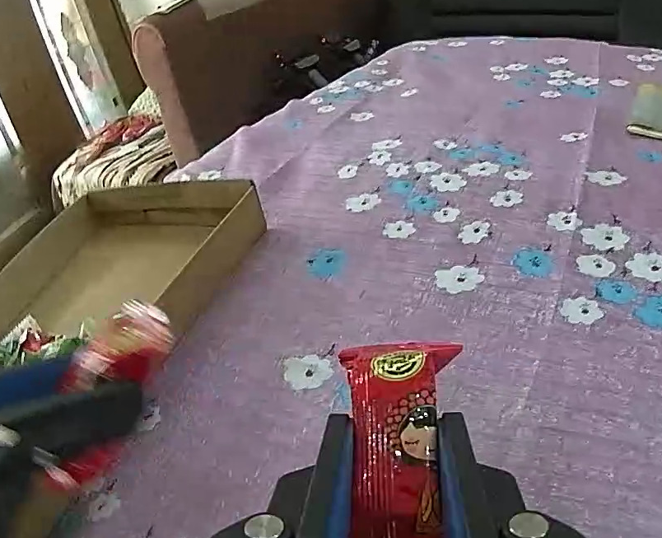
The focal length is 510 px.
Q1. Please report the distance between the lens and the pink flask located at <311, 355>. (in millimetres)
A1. Not in this picture.

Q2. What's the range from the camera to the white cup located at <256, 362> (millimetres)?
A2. Not visible.

